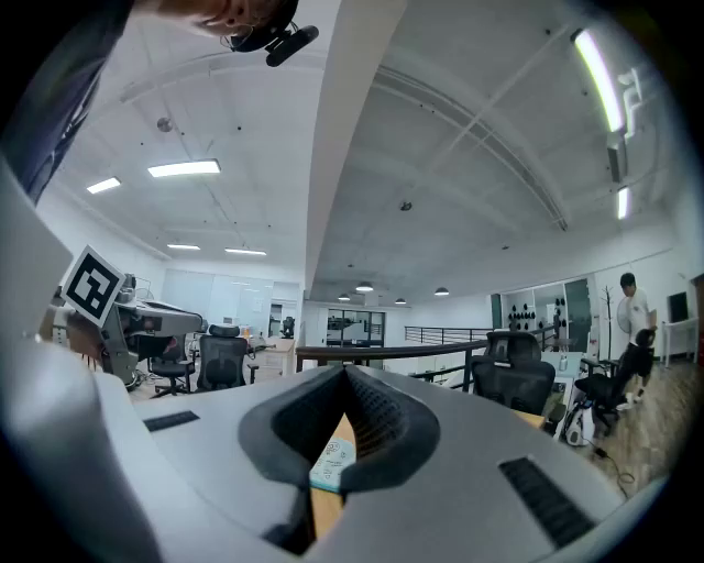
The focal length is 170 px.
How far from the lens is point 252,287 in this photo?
189.02 inches

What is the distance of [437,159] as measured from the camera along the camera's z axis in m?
2.02

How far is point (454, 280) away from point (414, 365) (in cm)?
377.9

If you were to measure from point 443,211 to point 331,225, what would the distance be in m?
2.54

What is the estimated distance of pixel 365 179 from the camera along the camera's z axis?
2.55m

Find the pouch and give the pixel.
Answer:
(329, 463)

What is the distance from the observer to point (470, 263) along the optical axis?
4.79 metres

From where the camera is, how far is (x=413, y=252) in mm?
4794

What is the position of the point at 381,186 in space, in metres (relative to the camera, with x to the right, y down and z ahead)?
(0.569, -1.728, 2.667)

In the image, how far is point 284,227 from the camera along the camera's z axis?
408.2cm

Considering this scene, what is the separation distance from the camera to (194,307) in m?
3.95

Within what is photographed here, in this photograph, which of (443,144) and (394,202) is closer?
(443,144)

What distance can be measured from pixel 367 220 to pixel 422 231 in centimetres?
141.2

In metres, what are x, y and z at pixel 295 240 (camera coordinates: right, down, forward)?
(-1.602, -1.306, 4.752)

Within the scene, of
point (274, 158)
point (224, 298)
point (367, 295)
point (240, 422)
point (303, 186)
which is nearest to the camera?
point (240, 422)

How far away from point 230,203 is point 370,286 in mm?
4120

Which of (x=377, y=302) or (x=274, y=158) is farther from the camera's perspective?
(x=377, y=302)

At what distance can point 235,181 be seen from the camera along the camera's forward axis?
2520mm
